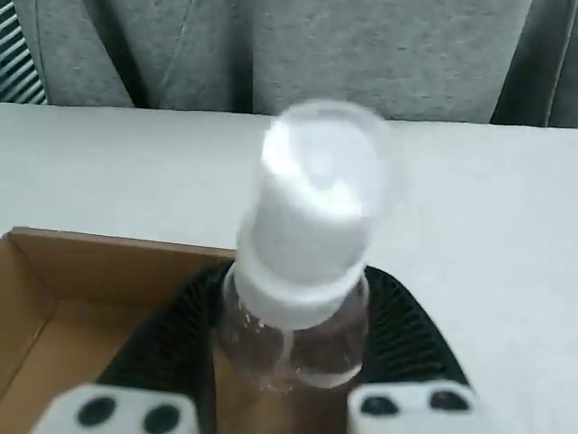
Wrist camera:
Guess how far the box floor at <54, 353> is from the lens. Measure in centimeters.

19.7

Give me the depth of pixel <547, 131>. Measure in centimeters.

30.9

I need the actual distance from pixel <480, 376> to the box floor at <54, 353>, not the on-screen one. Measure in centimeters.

20.3

